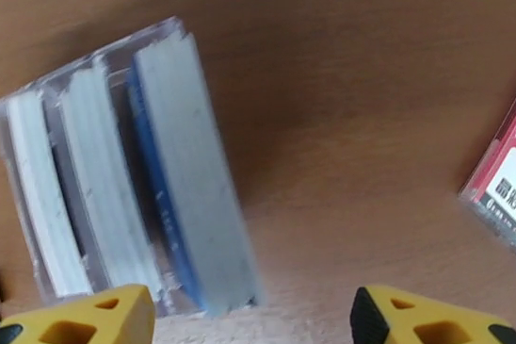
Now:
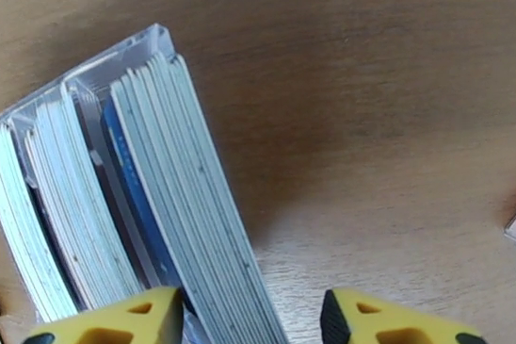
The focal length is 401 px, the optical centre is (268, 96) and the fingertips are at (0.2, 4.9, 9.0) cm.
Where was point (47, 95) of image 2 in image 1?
[77, 66]
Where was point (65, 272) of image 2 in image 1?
[73, 214]
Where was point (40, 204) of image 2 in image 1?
[59, 158]
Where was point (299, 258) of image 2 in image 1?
[274, 221]
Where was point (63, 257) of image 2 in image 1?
[77, 196]
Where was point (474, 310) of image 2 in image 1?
[438, 270]
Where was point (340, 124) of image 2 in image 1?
[307, 107]
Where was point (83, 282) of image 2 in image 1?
[92, 214]
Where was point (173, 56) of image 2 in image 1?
[189, 30]
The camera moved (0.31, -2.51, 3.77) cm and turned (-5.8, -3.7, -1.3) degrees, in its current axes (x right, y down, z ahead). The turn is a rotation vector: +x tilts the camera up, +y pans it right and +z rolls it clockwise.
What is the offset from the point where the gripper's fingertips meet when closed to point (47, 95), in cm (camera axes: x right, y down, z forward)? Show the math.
Match in image 1: (77, 66)
Lens distortion: small
Without the rotation = (77, 66) rotated by (5.8, 3.7, 1.3) degrees = (107, 22)
Shift in y = 22 - 95 = -73 px
Pixels from centre = 22 - 96 = -74 px
Depth = (focal length * move down - pixels from centre * move ahead) / shift = (401 * (-2.51) - (-74) * 3.77) / (-73) = (-1006.51 - (-278.98)) / (-73) = -727.53 / (-73) = 10.0 cm
Right of the camera: about -6.2 cm
Down from the camera: about 0.0 cm
From the fingertips = (right, down, depth) - fingertips = (-6.2, 0.0, 10.0) - (0.2, 4.9, 9.0) = (-6.4, -4.9, 1.0) cm
Would the fingertips close on that exact spot? no
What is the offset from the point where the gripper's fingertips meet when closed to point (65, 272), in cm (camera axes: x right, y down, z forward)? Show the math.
Match in image 1: (73, 214)
Lens distortion: too large to triangulate
Depth: about 10.3 cm
Right of the camera: about -6.4 cm
Down from the camera: about 5.5 cm
From the fingertips = (right, down, depth) - fingertips = (-6.4, 5.5, 10.3) - (0.2, 4.9, 9.0) = (-6.6, 0.6, 1.3) cm
Would the fingertips close on that exact spot? no
